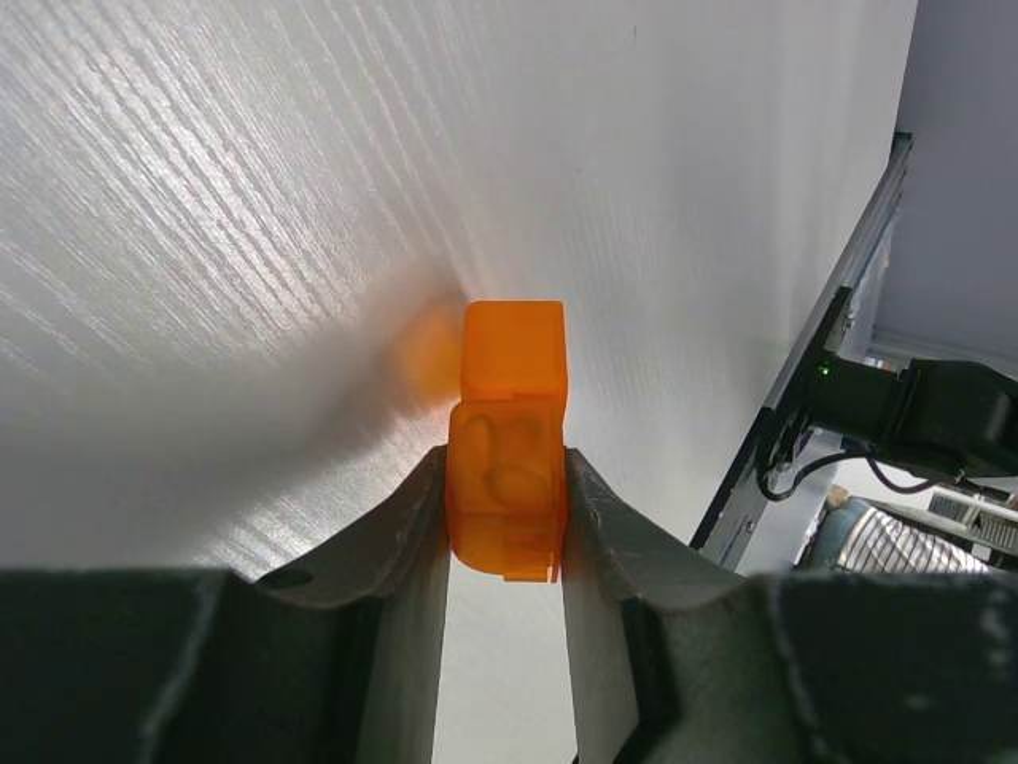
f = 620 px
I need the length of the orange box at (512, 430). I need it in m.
It measures roughly 0.062 m.

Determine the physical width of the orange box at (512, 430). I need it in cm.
2.3 cm or so.

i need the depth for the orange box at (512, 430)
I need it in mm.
Close to 125 mm.

